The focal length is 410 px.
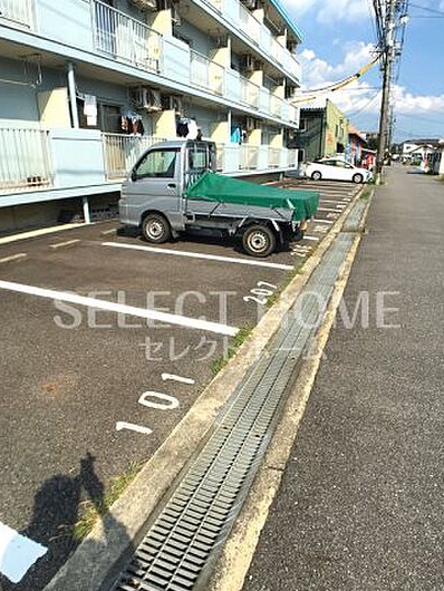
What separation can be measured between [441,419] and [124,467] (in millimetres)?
2223

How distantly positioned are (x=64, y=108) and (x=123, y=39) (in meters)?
2.93

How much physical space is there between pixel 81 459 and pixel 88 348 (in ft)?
5.17

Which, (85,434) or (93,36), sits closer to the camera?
(85,434)

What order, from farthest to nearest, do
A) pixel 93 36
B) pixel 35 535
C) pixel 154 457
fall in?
pixel 93 36 > pixel 154 457 > pixel 35 535

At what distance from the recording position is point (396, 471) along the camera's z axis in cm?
243

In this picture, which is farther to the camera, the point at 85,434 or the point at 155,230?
the point at 155,230

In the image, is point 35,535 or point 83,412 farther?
point 83,412

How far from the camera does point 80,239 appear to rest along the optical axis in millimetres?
8595

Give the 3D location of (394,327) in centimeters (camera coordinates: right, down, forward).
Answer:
(194, 36, 461)

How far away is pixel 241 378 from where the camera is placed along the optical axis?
11.5 feet

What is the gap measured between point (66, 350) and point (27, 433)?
124 centimetres

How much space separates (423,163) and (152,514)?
85567mm

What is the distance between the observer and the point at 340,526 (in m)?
2.06

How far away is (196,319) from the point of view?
470cm

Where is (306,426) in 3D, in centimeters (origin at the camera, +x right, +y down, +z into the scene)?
(59, 92, 286)

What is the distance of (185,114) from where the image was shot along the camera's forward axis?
15.5m

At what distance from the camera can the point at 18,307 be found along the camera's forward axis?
492cm

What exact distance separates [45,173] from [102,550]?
792cm

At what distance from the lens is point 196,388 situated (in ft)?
10.9

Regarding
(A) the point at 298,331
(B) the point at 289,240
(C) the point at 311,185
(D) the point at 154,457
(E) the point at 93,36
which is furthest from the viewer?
(C) the point at 311,185

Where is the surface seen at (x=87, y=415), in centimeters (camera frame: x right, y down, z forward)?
(-96, 86, 292)

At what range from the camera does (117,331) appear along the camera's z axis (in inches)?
170
